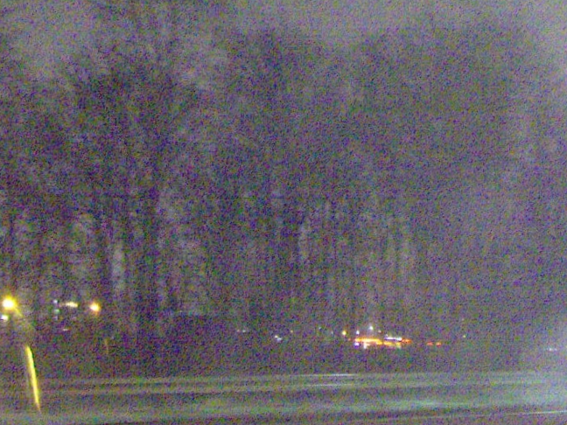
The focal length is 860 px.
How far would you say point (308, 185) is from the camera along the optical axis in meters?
27.3

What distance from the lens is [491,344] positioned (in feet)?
78.4

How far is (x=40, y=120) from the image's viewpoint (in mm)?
31595

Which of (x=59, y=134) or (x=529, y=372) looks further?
(x=59, y=134)

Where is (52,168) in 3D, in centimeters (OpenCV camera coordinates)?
(-720, -126, 2876)

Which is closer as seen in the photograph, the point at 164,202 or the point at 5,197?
the point at 5,197

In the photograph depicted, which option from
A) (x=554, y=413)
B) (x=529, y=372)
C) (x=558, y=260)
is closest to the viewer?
(x=554, y=413)

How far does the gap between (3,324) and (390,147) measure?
51.6 ft

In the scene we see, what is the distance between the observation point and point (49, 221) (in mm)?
29002

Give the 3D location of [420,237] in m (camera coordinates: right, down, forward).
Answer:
(4.04, 0.68, 25.25)

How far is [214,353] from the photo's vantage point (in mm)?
22864

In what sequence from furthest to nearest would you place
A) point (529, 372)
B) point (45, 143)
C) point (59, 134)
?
point (59, 134) → point (45, 143) → point (529, 372)

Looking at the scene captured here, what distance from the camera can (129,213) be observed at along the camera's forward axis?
37.6 meters

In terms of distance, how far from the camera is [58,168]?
94.5 feet

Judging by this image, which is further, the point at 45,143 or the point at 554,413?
the point at 45,143

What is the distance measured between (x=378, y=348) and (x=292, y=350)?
2.83 metres

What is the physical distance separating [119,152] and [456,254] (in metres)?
18.5

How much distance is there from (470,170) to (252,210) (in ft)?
22.1

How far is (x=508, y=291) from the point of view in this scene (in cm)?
3348

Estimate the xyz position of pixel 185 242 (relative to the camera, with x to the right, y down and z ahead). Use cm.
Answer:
(-265, 82, 2418)

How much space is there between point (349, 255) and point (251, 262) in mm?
2817

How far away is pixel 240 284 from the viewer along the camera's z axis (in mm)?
23606

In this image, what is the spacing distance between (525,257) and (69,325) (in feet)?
76.9
